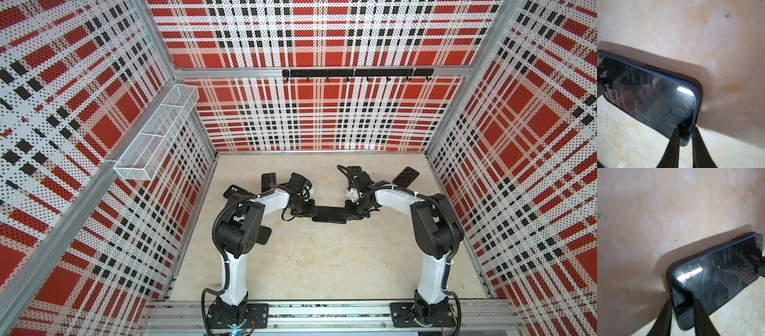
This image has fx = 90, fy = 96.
Question: What's farther from the viewpoint: pixel (657, 158) or the black phone case near (700, 93)?
Answer: pixel (657, 158)

Question: What's the depth of pixel (600, 137) in this frame in inches?
Answer: roughly 10.3 inches

Question: pixel (647, 37) further from lens than pixel (696, 14)
Return a boolean.
Answer: true

Question: Let me know the depth of pixel (699, 57). Use inches.
Answer: roughly 2.9 inches

Question: Along the viewing direction, how far away is pixel (709, 26) in inches?
Answer: roughly 2.5 inches

Question: What's the camera depth reading for pixel (700, 75) in inches?
Answer: roughly 3.1 inches

